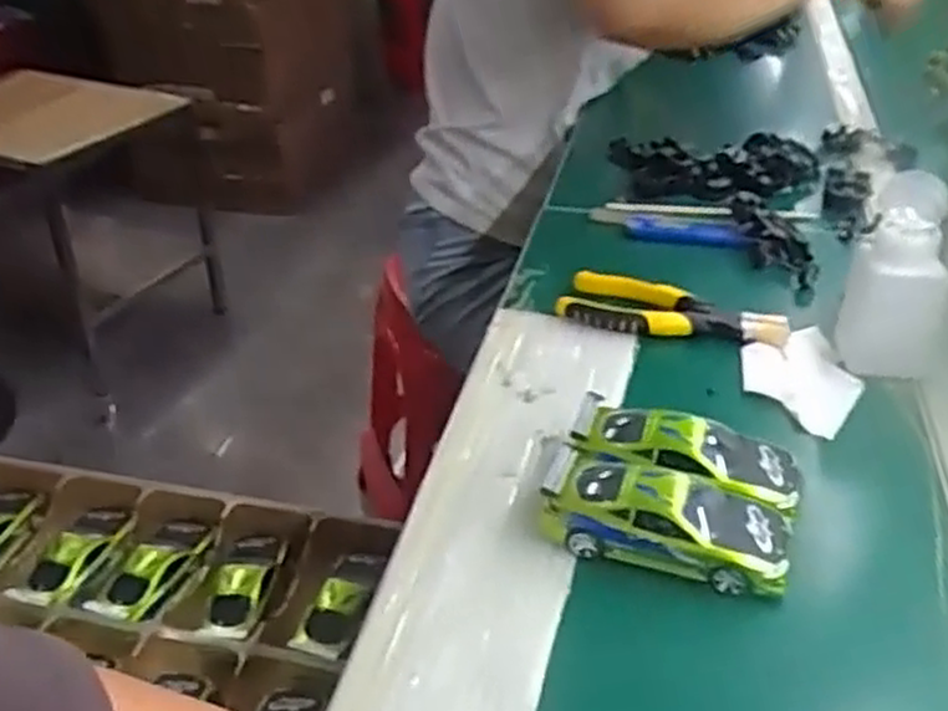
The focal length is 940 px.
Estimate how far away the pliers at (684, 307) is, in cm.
70.6
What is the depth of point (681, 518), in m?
0.48
